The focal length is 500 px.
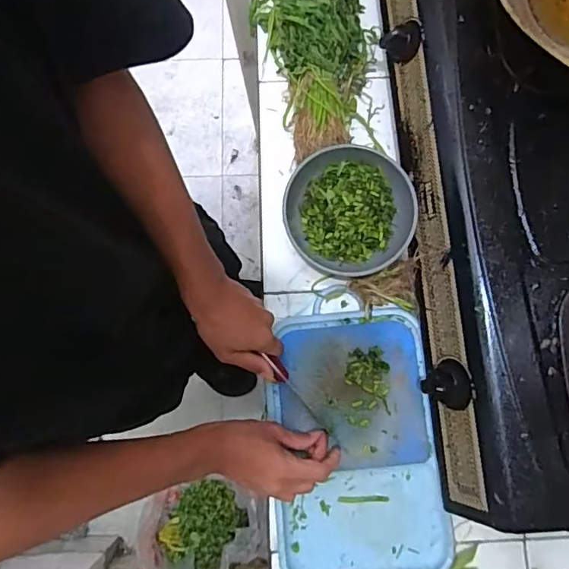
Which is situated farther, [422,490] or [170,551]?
[170,551]

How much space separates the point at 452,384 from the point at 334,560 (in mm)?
252

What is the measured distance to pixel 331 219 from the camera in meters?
0.623

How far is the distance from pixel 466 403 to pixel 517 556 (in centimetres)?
21.5

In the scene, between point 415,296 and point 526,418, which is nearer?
point 526,418

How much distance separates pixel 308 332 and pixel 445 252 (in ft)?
0.627

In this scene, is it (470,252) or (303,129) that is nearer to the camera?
(470,252)

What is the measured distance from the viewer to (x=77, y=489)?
457 millimetres

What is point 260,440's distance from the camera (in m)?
0.551

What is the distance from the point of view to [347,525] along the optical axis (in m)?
0.628

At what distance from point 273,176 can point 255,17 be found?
0.251 meters

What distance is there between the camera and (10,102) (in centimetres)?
35.0

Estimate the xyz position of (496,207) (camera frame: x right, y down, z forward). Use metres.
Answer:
(0.235, -0.089, 0.540)

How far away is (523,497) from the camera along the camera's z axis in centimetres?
51.5

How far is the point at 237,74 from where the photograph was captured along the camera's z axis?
1.492 metres

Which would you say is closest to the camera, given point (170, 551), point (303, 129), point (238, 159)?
point (303, 129)

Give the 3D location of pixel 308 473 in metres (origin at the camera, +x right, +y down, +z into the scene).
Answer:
(0.027, 0.191, 0.552)

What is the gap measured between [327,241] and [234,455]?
265 millimetres

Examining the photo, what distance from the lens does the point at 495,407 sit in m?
0.524

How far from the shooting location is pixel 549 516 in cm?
51.2

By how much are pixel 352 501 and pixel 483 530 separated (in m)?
0.156

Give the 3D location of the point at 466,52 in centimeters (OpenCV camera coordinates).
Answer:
(21.8, -28.0, 56.4)

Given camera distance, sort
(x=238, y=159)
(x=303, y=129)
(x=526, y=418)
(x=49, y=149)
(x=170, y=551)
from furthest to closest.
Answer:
(x=238, y=159)
(x=170, y=551)
(x=303, y=129)
(x=526, y=418)
(x=49, y=149)
